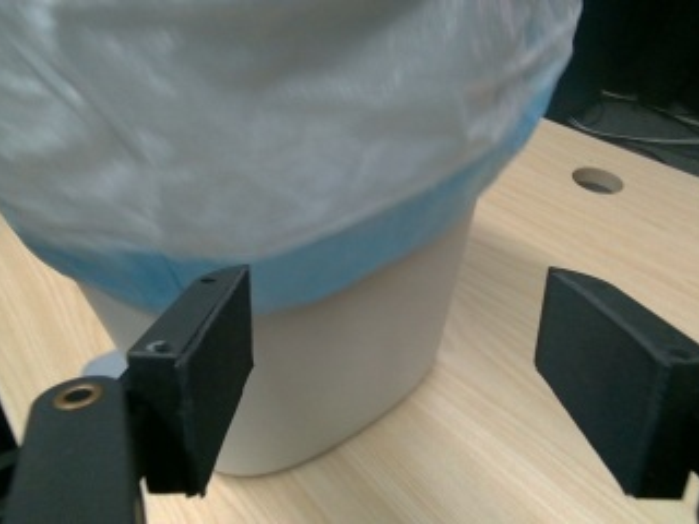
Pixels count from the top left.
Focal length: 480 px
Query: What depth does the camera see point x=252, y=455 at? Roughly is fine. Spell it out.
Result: Twenty-four centimetres.
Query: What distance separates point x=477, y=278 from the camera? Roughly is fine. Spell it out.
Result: Thirty-eight centimetres.
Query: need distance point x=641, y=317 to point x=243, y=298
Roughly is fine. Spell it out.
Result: Seven centimetres.
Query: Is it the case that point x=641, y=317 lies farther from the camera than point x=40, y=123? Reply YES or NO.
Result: NO.
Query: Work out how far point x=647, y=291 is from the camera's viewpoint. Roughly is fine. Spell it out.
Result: Thirty-seven centimetres.
